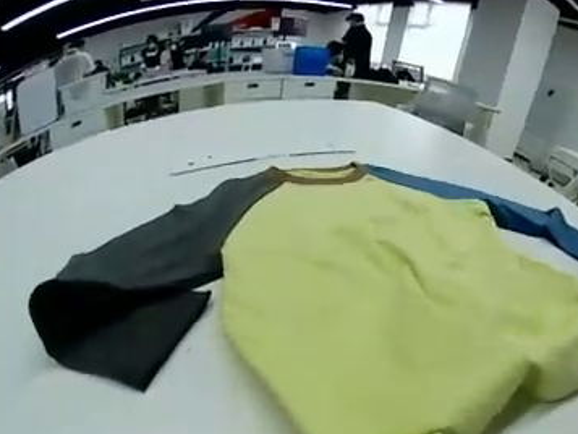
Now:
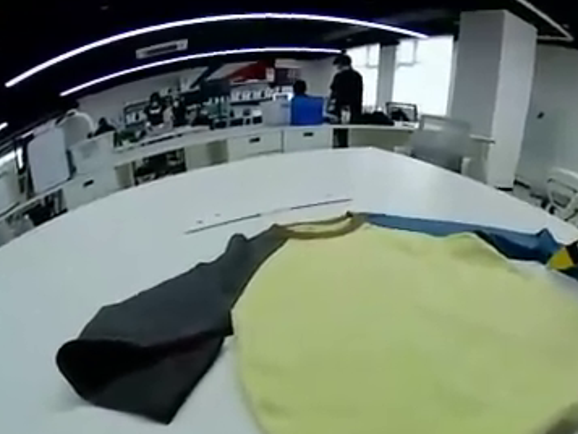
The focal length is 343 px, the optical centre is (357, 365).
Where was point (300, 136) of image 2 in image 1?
[300, 86]
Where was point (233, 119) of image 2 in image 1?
[232, 64]
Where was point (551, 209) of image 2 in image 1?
[550, 186]
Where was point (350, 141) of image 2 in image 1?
[351, 94]
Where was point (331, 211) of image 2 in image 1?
[332, 160]
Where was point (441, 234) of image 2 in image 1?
[446, 196]
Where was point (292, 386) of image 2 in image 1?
[284, 347]
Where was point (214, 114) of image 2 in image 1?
[213, 58]
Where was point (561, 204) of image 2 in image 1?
[560, 183]
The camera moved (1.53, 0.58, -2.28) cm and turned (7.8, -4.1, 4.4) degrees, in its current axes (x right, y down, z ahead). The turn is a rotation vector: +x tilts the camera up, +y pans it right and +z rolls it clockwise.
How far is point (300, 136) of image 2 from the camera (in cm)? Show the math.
In image 1: (300, 86)
Lens distortion: too large to triangulate
Estimated depth ~ 203.3 cm
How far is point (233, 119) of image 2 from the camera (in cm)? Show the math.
In image 1: (232, 64)
Lens distortion: too large to triangulate
Estimated depth ~ 423.4 cm
